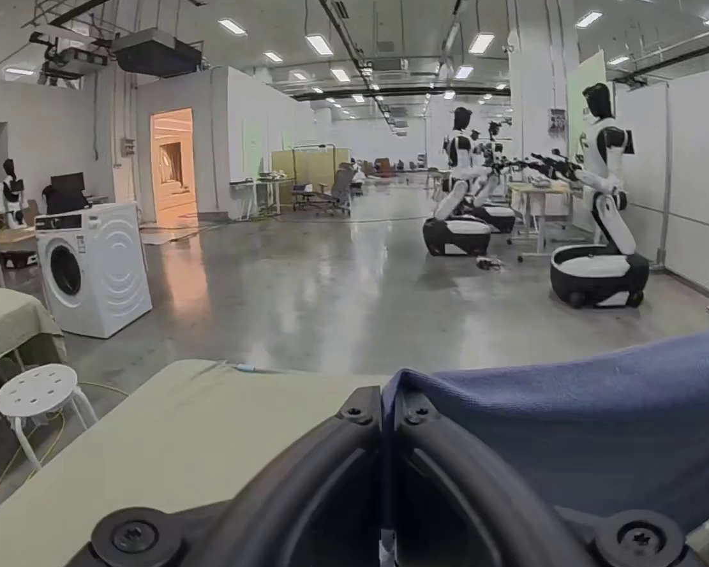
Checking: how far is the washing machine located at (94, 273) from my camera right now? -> The washing machine located at (94, 273) sits about 198 centimetres away.
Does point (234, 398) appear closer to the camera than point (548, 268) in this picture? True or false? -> true
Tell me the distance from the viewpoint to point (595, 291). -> Roughly 211 centimetres from the viewpoint.
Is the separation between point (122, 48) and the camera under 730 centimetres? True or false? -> true
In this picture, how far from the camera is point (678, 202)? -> Estimated at 227 centimetres.
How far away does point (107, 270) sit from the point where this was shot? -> It's roughly 209 centimetres from the lens.
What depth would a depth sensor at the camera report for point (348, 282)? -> About 332 centimetres from the camera.
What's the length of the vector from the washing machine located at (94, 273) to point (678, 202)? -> I get 457 centimetres.
